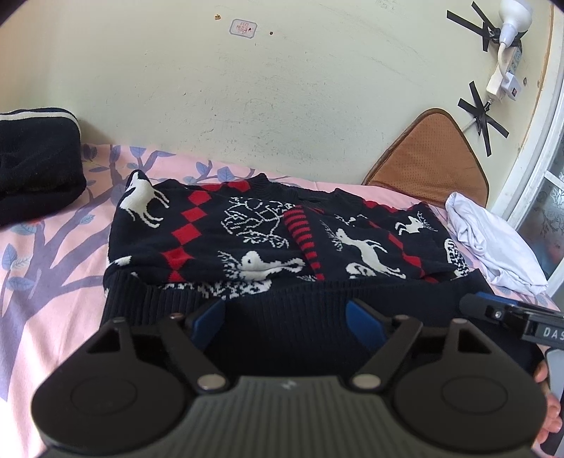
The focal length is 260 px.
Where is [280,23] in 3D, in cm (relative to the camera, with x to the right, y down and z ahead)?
(-1.1, -26.9, 23.9)

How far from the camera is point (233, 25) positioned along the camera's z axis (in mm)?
229

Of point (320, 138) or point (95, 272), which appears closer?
point (95, 272)

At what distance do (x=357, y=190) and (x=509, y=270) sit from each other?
290 millimetres

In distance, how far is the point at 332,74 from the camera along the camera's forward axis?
0.969 ft

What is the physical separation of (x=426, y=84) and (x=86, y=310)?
1.617ft

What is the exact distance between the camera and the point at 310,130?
340mm

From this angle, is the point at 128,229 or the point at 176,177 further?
the point at 176,177

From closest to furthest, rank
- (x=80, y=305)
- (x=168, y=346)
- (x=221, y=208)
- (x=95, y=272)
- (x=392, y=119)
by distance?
(x=168, y=346), (x=80, y=305), (x=95, y=272), (x=221, y=208), (x=392, y=119)

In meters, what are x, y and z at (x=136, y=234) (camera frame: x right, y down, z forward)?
(-0.098, -0.005, 0.147)

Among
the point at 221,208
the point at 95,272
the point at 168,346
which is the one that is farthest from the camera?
the point at 221,208

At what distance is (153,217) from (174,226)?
18 millimetres

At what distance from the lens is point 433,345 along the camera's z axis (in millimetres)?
78

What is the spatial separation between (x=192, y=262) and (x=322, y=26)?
323mm

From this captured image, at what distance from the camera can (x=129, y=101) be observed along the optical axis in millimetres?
254

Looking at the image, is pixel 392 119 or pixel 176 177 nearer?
pixel 176 177

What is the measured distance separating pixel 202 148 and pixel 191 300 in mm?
260

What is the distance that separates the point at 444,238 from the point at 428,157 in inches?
7.99

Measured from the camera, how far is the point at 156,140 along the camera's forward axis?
29.7 cm

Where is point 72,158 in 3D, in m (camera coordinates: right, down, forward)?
(-0.201, -0.078, 0.171)

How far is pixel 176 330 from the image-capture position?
82mm

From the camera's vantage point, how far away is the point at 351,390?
57 mm

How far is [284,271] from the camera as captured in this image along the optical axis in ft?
0.565
